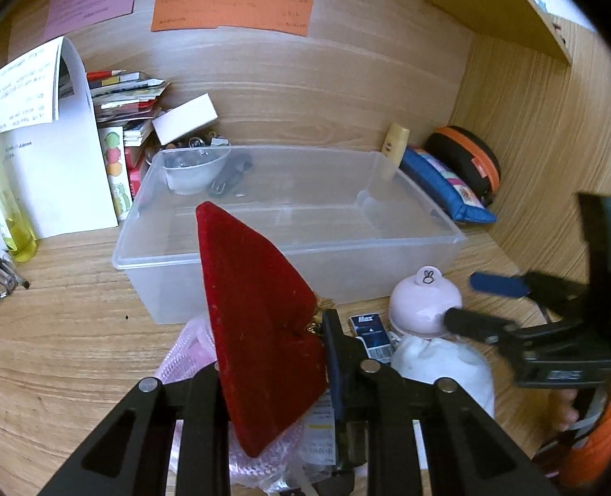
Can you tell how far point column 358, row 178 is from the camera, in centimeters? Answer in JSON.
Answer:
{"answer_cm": 30.6}
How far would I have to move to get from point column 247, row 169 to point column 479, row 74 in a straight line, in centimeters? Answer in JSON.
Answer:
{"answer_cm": 45.1}
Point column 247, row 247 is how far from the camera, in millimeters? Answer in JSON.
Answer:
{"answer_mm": 88}
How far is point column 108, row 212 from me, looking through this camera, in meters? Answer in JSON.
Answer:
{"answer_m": 0.215}
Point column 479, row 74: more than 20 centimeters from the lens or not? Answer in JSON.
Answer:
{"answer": true}
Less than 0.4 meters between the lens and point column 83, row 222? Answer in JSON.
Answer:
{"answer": true}
